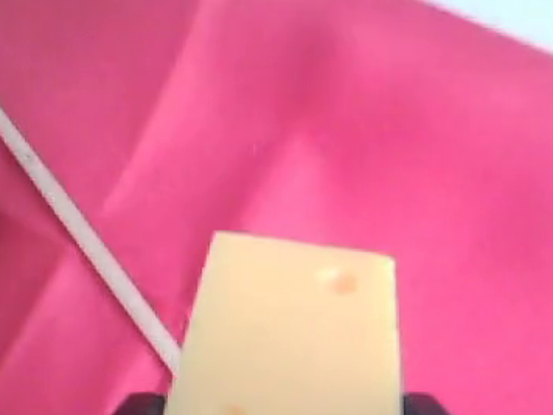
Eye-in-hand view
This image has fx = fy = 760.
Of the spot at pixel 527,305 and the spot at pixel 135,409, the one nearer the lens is the spot at pixel 135,409.
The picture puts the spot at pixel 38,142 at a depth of 278 mm.
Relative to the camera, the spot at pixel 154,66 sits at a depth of 276 mm.
